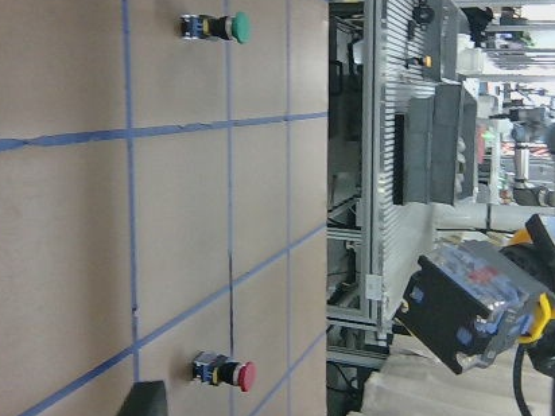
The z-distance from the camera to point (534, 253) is 36.9 cm.
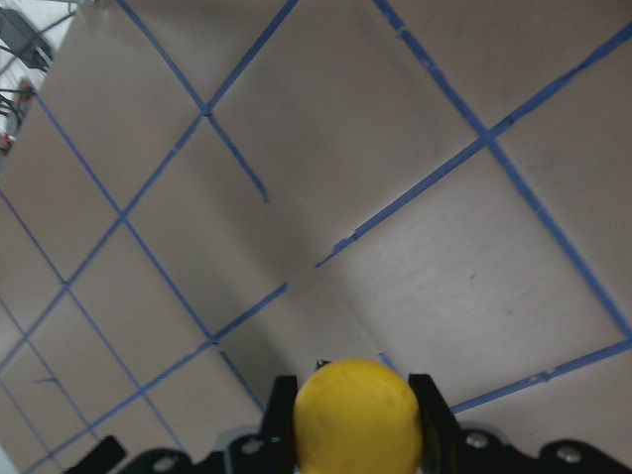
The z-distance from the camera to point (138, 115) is 63.5 cm.
